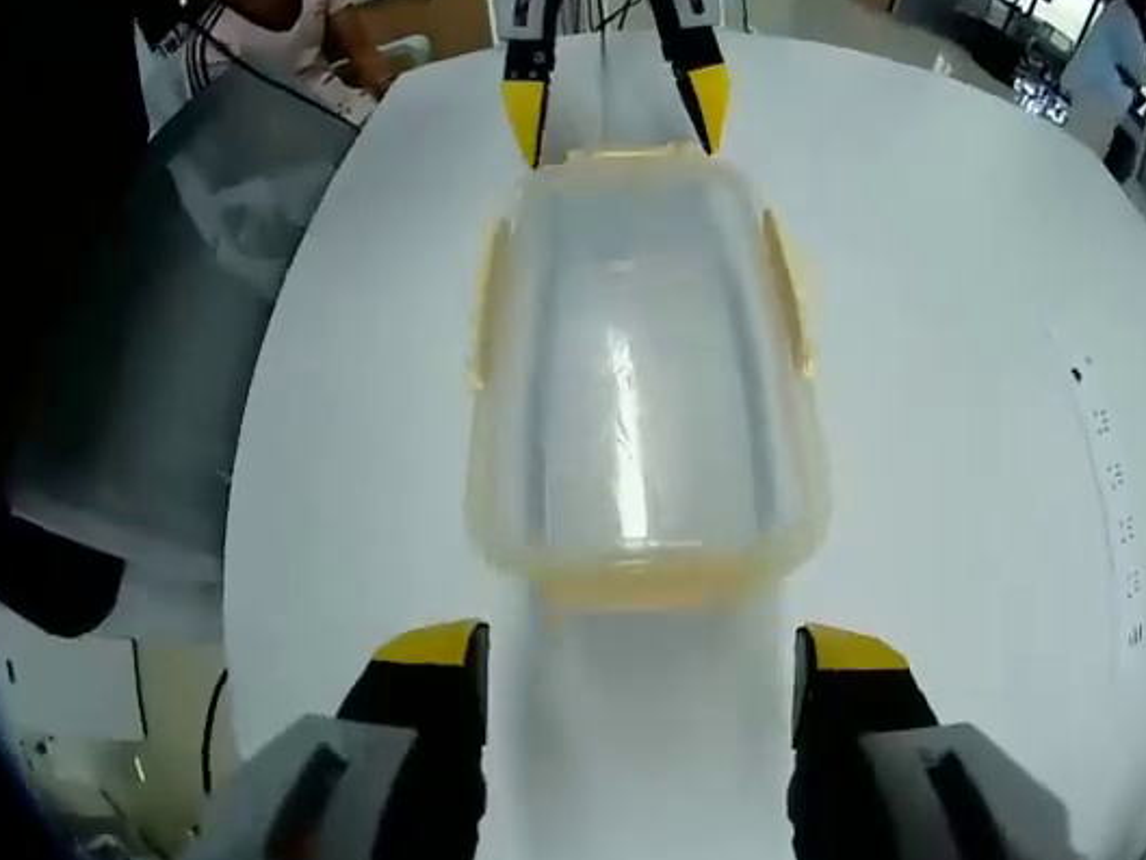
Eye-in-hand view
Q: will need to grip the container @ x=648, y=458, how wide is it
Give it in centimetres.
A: 17.1 cm
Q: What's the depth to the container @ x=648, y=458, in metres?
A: 0.209 m
